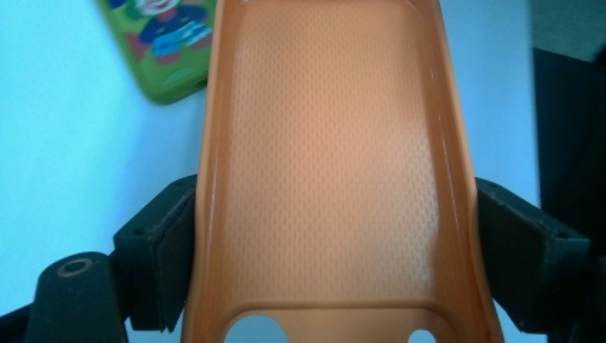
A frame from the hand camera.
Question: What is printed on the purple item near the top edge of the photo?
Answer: The item is green, not purple; it has a colourful cartoon-like figure on it.

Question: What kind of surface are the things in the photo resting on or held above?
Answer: They are on or above a smooth, pale blue-white surface.

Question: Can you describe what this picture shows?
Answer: A dark gripper holds an orange, case-like object with a dotted texture and cutouts over a pale surface, with a green item bearing a colourful picture behind it.

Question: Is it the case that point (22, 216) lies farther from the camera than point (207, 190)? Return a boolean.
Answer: True

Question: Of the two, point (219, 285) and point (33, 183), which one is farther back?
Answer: Point (33, 183)

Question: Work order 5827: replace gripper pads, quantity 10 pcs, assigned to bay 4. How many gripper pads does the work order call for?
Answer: 10 pcs

